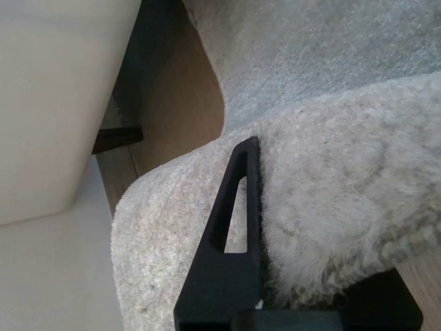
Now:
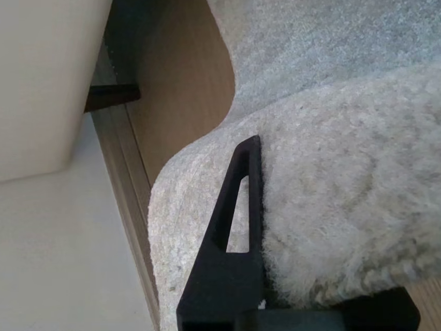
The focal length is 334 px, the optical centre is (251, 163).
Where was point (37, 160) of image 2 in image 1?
[42, 202]
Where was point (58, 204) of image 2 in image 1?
[61, 245]
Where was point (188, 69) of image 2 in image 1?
[189, 117]
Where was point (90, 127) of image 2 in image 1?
[95, 167]
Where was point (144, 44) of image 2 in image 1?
[148, 90]
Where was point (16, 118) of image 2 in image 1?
[27, 167]
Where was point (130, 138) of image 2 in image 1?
[133, 177]
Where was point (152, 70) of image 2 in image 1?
[155, 115]
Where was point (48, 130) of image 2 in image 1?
[56, 176]
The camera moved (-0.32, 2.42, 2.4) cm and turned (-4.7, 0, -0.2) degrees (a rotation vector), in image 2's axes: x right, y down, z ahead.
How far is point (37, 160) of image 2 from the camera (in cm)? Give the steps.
Match in image 1: (42, 202)
Lens distortion: small
Corrected for the turn = (42, 202) rotated by (4.7, 0, 0.2) degrees = (43, 174)
Parallax in y = 174 - 160 = 14 px
Pixels from centre = 174 - 163 = 11 px
Depth = (focal length * move down - pixels from centre * move ahead) / parallax = (334 * 2.42 - 11 * 2.4) / 14 = (808.28 - 26.4) / 14 = 781.88 / 14 = 55.8 cm
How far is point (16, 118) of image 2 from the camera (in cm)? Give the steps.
Match in image 1: (27, 167)
Lens distortion: small
Corrected for the turn = (27, 167) rotated by (4.7, 0, 0.2) degrees = (26, 139)
Parallax in y = 139 - 118 = 21 px
Pixels from centre = 139 - 163 = -24 px
Depth = (focal length * move down - pixels from centre * move ahead) / parallax = (334 * 2.42 - (-24) * 2.4) / 21 = (808.28 - (-57.6)) / 21 = 865.88 / 21 = 41.2 cm
